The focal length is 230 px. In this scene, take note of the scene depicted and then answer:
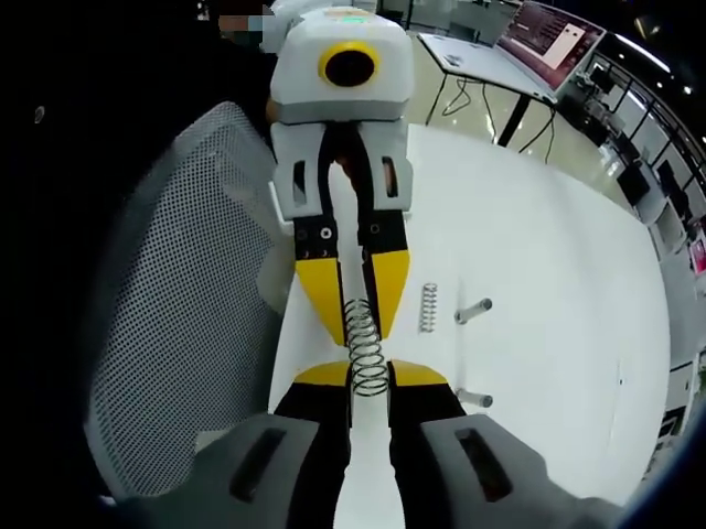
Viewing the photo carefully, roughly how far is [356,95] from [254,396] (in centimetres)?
29.1

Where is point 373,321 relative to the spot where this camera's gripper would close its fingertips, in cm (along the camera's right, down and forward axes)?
(0.3, -2.8, 0.3)

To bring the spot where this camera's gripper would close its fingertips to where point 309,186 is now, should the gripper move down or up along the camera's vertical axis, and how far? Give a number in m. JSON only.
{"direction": "up", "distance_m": 0.101}

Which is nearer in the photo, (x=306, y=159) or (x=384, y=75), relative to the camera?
(x=384, y=75)

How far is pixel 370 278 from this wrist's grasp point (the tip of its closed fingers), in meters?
0.052

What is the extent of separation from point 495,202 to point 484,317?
0.188 metres

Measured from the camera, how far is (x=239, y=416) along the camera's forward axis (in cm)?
18.9

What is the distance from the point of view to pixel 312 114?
0.105 metres

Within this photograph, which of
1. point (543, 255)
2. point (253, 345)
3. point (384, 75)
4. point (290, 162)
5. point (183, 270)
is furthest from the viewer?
point (543, 255)

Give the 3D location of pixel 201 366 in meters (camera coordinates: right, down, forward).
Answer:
(-0.145, 0.095, 0.158)

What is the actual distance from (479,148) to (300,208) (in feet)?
1.359

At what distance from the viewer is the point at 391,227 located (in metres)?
0.124

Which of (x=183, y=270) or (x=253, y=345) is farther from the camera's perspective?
(x=253, y=345)

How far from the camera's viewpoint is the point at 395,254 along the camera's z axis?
0.404 feet

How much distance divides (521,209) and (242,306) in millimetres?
415

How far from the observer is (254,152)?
19.6 cm

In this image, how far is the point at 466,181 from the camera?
0.329 m

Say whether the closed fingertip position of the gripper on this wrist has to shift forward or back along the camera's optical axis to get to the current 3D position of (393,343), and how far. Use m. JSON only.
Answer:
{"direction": "forward", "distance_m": 0.098}

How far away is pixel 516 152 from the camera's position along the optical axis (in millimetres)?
386

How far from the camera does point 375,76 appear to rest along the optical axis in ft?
0.279

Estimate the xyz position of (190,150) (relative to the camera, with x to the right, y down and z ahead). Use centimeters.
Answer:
(-13.7, -8.9, 13.4)

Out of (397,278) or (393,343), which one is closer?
(397,278)

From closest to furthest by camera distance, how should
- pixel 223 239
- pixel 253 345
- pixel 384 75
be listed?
1. pixel 384 75
2. pixel 223 239
3. pixel 253 345

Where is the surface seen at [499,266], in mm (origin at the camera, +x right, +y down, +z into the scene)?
(178, 7, 265)

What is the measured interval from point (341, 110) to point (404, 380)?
0.439 feet

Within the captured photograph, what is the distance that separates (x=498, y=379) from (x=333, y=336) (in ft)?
0.677

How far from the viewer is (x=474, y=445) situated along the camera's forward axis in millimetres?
41
